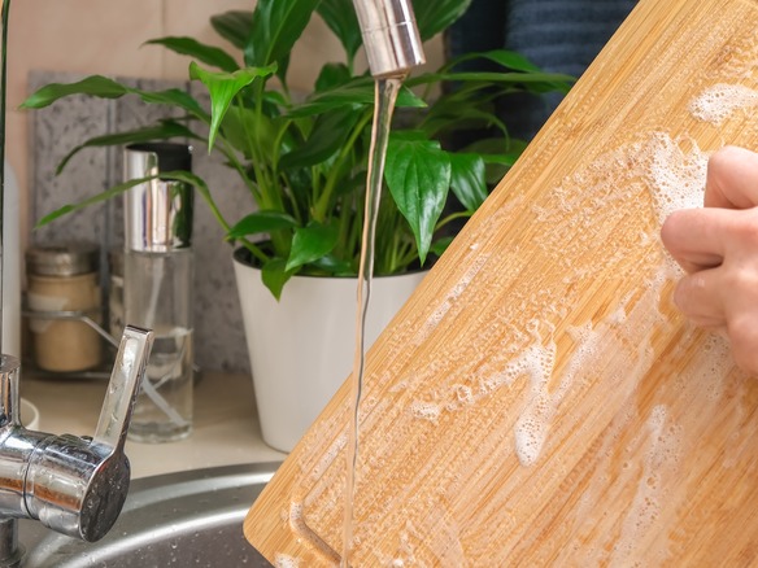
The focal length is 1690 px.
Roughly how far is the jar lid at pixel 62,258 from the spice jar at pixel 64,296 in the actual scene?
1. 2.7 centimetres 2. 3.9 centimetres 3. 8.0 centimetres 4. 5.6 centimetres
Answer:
1. 2.7 centimetres
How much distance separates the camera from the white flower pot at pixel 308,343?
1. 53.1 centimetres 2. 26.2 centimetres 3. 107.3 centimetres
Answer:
3. 107.3 centimetres
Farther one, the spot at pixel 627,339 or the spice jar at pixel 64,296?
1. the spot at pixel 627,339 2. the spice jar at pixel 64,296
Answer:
2. the spice jar at pixel 64,296
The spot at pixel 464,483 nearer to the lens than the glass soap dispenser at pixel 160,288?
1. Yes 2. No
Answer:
1. Yes
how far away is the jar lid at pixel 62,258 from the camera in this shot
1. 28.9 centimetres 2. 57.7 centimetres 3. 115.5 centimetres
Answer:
3. 115.5 centimetres
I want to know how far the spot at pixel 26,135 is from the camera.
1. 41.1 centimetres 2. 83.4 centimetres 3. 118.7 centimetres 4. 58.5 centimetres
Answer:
3. 118.7 centimetres
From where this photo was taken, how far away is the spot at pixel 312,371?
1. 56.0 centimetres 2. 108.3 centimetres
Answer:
2. 108.3 centimetres
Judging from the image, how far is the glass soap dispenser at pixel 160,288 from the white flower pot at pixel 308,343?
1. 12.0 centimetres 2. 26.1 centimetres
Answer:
1. 12.0 centimetres
